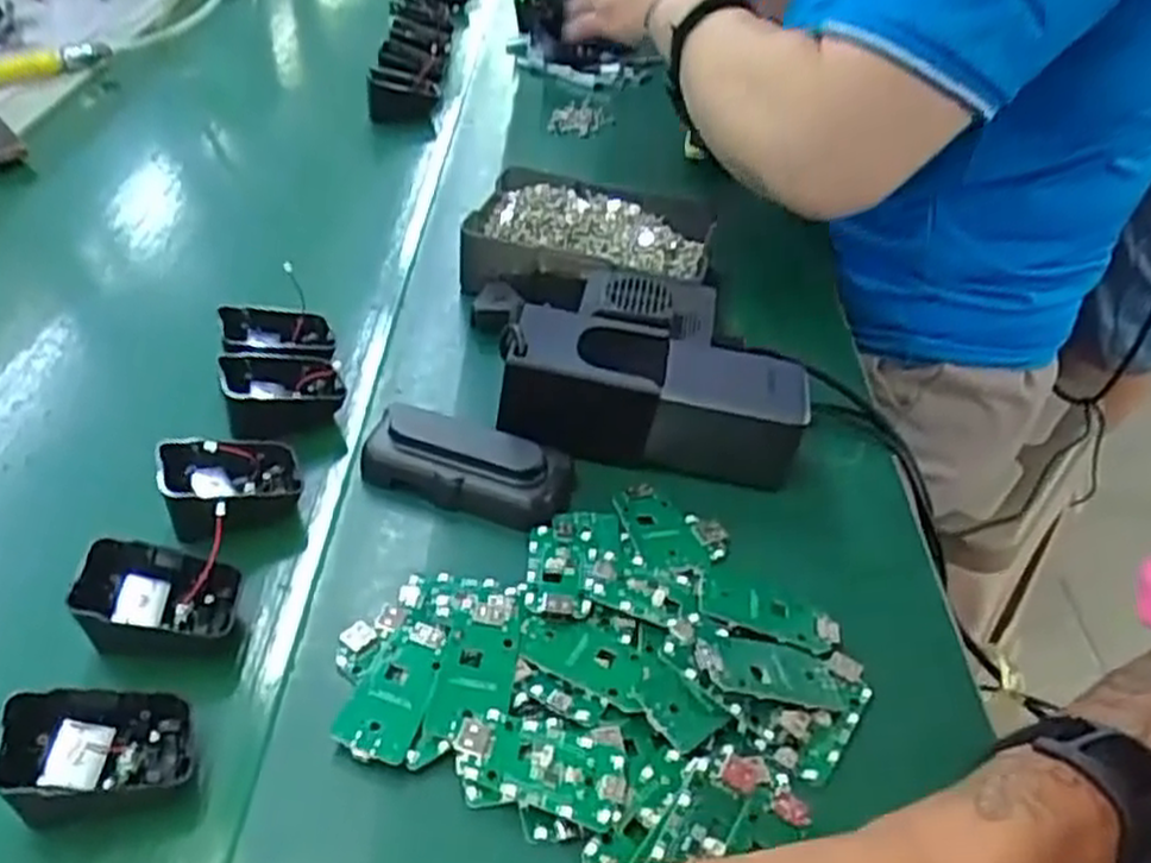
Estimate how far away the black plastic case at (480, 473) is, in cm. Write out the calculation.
Edges: (368, 435), (570, 500)
Physical size ≈ 11.0 cm
Apparent size = √((570 - 368)² + (500 - 435)²) = 212 px
Focal length ≈ 900 px
Depth = focal length × physical size / apparent size = 900 × 11.0 / 212 = 46.7 cm
